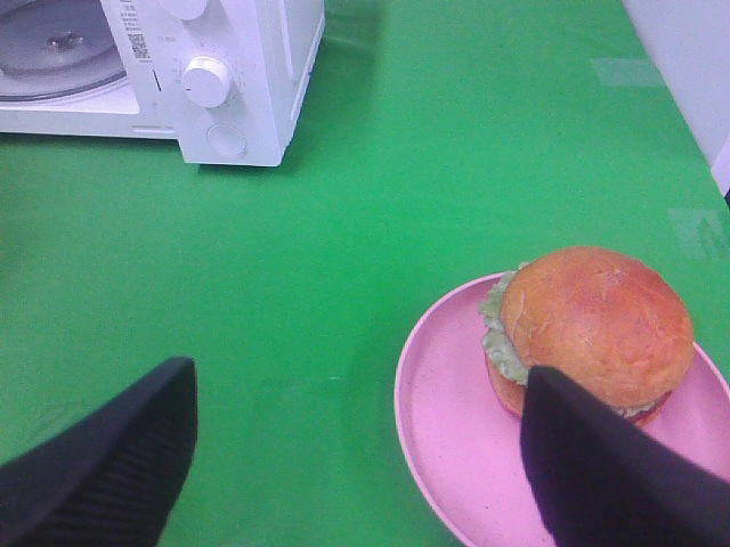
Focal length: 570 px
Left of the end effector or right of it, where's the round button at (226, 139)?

The round button at (226, 139)? left.

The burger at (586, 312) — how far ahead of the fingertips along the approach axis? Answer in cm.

Roughly 16.9 centimetres.

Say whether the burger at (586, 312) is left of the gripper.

No.

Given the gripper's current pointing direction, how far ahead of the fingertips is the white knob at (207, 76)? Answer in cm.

35.9 centimetres or so.

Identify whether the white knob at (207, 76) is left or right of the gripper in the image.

Going by the photo, left.

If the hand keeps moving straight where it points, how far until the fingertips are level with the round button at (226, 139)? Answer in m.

Around 0.404 metres to go.

